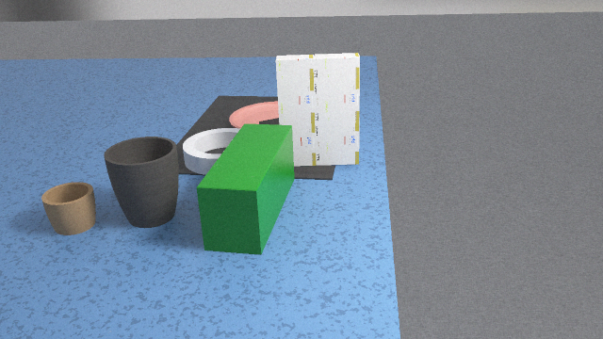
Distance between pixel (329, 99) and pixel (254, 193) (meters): 0.218
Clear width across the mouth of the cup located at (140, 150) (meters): 0.070
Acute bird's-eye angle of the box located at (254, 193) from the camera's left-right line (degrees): 79
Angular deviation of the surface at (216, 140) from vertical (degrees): 0
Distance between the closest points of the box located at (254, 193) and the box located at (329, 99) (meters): 0.030
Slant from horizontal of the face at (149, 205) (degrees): 79
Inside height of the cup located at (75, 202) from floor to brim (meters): 0.034
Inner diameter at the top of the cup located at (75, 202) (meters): 0.044
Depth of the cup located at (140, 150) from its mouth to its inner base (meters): 0.080
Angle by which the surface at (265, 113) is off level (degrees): 2
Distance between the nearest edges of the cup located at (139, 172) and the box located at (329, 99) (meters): 0.148
